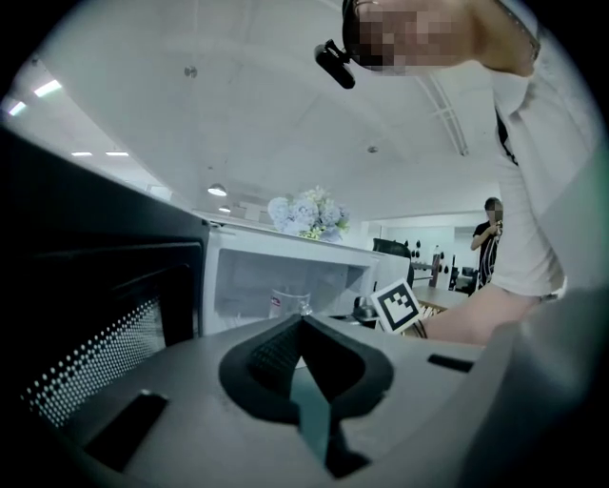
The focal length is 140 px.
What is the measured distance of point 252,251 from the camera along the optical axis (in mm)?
169

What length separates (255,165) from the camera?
3.943 meters

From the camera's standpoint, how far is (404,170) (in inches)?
115.72

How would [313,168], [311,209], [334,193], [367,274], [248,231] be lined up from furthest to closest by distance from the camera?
[334,193], [313,168], [367,274], [311,209], [248,231]

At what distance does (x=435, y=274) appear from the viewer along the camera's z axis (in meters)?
2.270

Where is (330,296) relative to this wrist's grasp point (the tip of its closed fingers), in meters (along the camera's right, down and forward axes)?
(0.063, 0.091, 0.256)

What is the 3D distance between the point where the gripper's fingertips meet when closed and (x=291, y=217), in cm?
16.4

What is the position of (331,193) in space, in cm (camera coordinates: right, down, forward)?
(99.3, -177.6, 497.1)

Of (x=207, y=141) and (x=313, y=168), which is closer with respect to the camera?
(x=207, y=141)

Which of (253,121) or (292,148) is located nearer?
(253,121)

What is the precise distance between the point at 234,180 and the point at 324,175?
3201 mm

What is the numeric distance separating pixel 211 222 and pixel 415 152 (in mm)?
4148

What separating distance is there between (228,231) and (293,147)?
3.898 meters

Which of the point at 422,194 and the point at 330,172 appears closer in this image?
the point at 422,194

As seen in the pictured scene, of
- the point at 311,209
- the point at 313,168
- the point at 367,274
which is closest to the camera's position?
the point at 311,209

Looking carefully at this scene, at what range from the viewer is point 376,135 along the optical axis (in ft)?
8.031

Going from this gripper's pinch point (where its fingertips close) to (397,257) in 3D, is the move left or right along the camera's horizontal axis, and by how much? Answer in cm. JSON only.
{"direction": "right", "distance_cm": 20.5}

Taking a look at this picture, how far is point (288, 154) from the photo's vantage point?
3503 mm

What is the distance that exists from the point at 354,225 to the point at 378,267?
16.122 ft

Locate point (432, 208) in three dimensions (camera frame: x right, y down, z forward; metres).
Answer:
(2.801, -0.762, 2.468)

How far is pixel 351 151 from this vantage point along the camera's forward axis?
120.46 inches

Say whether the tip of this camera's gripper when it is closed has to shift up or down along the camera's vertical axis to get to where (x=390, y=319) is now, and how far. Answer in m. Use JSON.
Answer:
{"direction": "down", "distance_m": 0.052}

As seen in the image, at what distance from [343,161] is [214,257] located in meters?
4.140

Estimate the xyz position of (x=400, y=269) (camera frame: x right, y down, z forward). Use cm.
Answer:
(22.3, 6.1, 29.4)

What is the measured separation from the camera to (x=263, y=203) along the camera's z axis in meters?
6.317

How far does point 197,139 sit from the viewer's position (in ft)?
8.467

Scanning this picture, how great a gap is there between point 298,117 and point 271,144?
1047mm
